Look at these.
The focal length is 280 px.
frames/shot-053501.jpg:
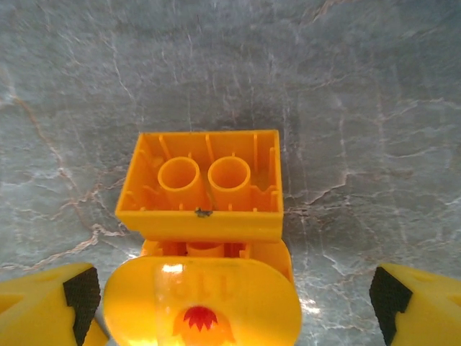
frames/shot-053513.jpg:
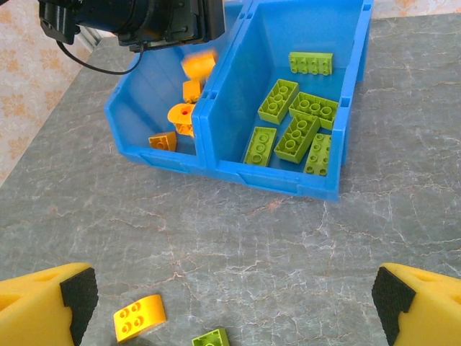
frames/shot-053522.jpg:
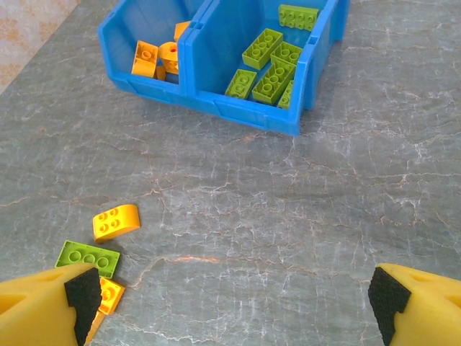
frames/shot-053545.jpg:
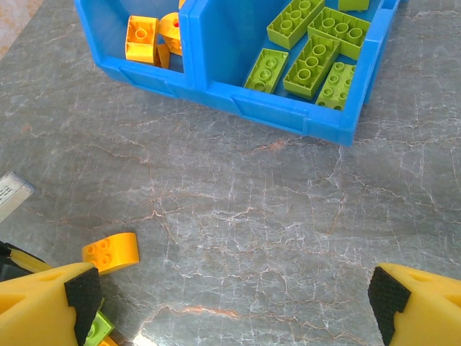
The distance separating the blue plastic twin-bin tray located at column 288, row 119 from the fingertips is nineteen centimetres.
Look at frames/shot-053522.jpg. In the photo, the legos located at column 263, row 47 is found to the right of the gripper.
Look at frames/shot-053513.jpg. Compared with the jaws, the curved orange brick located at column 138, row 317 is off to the left.
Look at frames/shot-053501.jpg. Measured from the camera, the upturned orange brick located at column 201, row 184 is nine centimetres away.
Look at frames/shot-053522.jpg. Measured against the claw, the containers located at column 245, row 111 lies right.
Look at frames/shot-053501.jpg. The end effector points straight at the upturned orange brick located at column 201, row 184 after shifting one centimetre left and three centimetres up.
